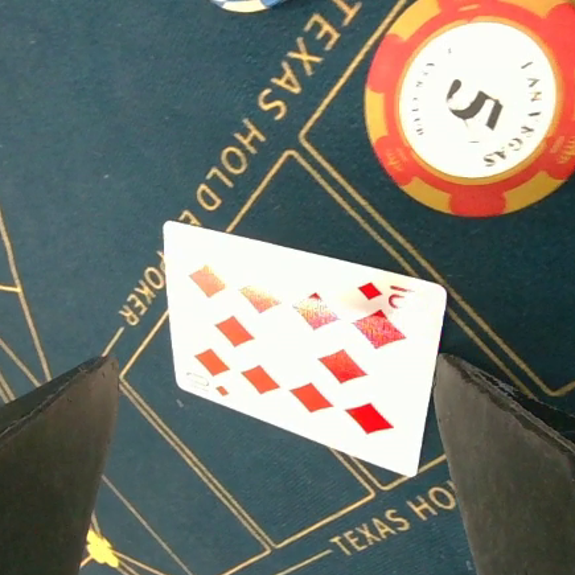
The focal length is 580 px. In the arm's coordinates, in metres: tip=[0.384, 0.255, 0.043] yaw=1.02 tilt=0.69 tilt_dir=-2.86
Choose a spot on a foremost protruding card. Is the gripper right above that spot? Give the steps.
Foremost protruding card: pixel (307, 329)
Spot straight below the gripper: (315, 361)
Offset right in the image ≈ -0.003 m
Offset up in the image ≈ 0.010 m
Image right, in the arm's axes = (cos(yaw), sin(yaw)) = (cos(1.02), sin(1.02)) = (0.523, 0.852)
Image up, in the arm's axes = (-sin(yaw), cos(yaw)) = (-0.852, 0.523)
Move = offset right × image right + offset up × image up = -0.003 × (0.523, 0.852) + 0.010 × (-0.852, 0.523) = (-0.010, 0.003) m
Goal = tip + move = (0.384, 0.255) + (-0.010, 0.003) = (0.374, 0.258) m
Length of the move = √((-0.010)² + 0.003²) = 0.010 m
Lined up (within 0.02 m)? 0.010 < 0.02, so yes
